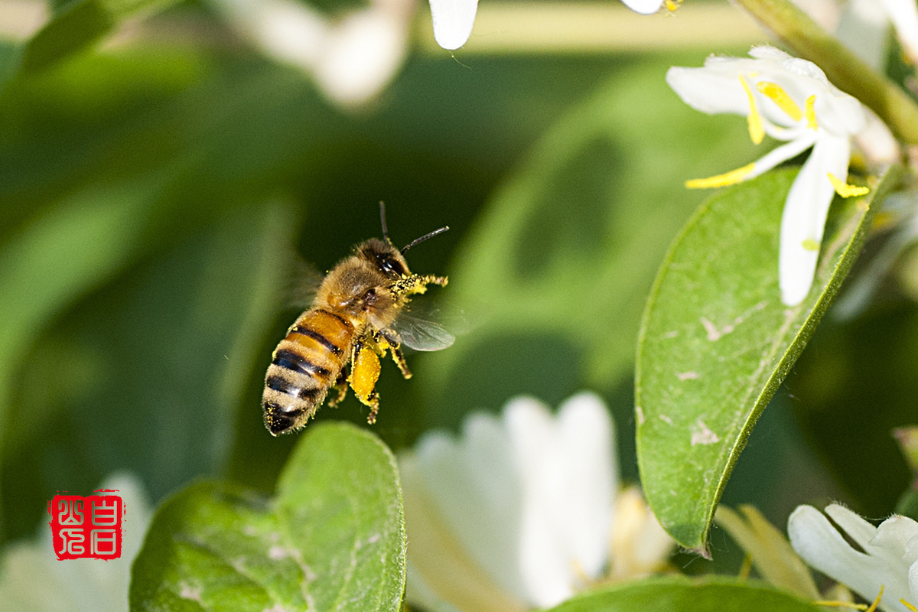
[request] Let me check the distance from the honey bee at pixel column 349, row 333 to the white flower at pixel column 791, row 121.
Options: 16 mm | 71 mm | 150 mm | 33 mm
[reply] 33 mm
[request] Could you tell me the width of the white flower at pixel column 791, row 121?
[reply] 13 mm
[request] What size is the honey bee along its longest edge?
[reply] 18 mm
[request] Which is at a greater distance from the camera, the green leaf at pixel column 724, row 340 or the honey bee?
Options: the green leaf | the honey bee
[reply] the honey bee
